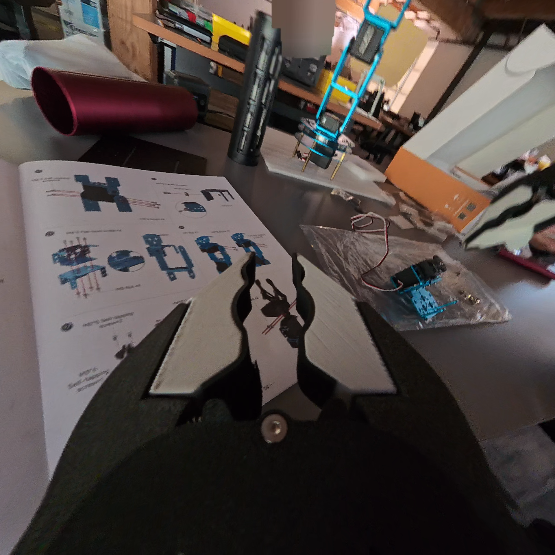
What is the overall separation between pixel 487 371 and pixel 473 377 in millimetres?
30

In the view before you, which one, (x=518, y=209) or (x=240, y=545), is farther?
(x=518, y=209)

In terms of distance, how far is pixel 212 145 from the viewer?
41.6 cm

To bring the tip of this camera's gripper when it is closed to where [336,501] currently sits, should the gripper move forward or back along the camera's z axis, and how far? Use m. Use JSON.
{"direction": "back", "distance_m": 0.111}

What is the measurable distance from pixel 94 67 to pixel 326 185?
0.397 metres

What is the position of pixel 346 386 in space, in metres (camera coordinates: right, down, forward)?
(0.019, 0.030, 0.064)

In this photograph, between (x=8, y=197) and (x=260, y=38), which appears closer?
(x=8, y=197)

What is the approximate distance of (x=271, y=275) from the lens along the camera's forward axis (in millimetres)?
234

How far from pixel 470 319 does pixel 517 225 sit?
0.128 m

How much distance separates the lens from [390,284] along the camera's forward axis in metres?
0.298

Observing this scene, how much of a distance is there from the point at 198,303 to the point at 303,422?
60 millimetres

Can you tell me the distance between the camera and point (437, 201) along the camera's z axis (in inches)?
23.25

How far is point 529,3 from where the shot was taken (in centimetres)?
451.1

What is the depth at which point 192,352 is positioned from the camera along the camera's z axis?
0.073m

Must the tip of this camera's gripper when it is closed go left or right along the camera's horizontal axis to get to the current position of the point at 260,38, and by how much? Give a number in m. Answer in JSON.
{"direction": "left", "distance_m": 0.022}

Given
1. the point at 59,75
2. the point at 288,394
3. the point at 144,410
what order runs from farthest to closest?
1. the point at 59,75
2. the point at 288,394
3. the point at 144,410

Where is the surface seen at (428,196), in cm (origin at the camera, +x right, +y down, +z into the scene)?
(39.5, -21.1, 60.8)

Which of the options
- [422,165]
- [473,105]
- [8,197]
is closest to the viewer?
[8,197]

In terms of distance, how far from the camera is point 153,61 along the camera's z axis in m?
1.948

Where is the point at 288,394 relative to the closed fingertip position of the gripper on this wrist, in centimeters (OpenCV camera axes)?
(0.7, 9.4, 0.6)

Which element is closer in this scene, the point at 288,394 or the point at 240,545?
the point at 240,545

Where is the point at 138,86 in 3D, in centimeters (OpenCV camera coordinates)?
(-18.4, -25.2, 30.8)

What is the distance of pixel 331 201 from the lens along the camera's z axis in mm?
429

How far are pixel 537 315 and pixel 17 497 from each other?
60.9 centimetres

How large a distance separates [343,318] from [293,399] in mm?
99

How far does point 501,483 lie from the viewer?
0.961 metres

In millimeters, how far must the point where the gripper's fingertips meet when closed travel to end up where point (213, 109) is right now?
609
